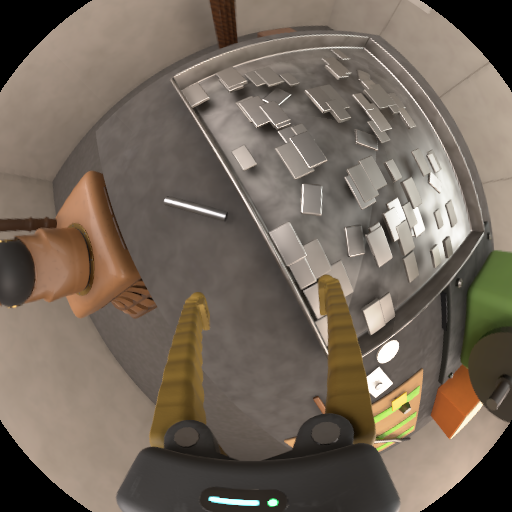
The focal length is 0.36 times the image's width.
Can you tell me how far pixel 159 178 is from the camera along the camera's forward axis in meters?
0.305

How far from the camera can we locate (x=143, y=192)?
309 mm

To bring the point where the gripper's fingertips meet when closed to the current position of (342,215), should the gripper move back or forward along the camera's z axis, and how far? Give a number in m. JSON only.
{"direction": "forward", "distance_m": 0.066}

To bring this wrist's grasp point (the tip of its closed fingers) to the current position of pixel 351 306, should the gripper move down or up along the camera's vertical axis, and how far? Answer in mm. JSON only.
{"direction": "down", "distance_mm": 42}

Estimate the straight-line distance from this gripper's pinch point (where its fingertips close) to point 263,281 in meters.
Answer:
0.091

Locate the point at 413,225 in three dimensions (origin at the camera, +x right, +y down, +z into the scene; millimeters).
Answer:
(305, -59, 259)

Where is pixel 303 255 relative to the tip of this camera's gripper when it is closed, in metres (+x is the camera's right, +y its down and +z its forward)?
(0.063, -0.056, 0.041)

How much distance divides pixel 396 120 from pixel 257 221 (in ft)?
1.426

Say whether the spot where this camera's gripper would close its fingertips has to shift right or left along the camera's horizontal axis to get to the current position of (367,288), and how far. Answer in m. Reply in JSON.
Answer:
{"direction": "right", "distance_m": 0.207}

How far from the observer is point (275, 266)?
31.4 centimetres

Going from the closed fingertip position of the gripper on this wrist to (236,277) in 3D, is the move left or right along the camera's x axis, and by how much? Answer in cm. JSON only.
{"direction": "left", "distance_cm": 4.3}

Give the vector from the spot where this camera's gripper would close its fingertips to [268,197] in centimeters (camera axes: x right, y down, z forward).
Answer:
(1.3, -15.3, 6.9)

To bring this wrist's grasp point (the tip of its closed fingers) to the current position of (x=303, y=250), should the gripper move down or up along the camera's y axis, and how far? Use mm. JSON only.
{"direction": "up", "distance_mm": 63}

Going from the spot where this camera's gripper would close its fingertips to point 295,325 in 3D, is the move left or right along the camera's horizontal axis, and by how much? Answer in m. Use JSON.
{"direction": "right", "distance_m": 0.066}

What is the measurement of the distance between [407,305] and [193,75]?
683 mm

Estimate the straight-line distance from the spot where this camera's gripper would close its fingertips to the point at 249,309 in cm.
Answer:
10.8

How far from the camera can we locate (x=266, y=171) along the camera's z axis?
0.291m

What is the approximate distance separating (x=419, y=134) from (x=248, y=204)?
49.0 cm

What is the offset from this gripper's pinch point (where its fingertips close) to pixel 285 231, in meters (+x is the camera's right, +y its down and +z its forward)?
(0.035, -0.091, 0.039)

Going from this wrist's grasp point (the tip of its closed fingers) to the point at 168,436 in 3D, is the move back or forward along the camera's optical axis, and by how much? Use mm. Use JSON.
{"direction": "back", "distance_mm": 192}
